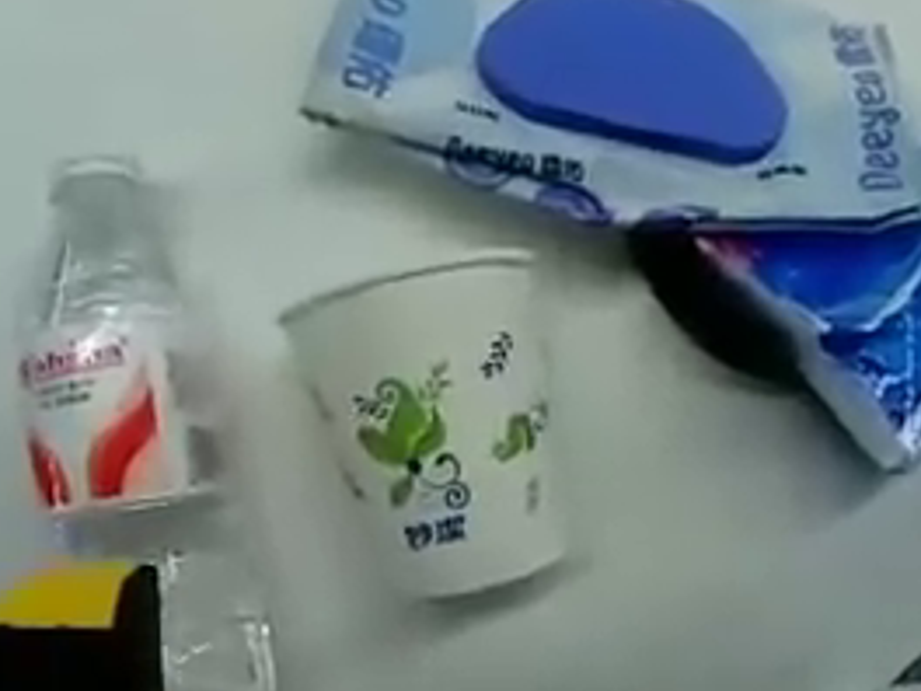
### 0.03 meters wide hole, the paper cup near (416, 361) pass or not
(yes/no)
no

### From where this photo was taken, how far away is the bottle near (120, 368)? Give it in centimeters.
15.9 centimeters

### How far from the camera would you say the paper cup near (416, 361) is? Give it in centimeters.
17.0 centimeters

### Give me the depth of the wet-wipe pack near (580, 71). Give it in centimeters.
24.2 centimeters

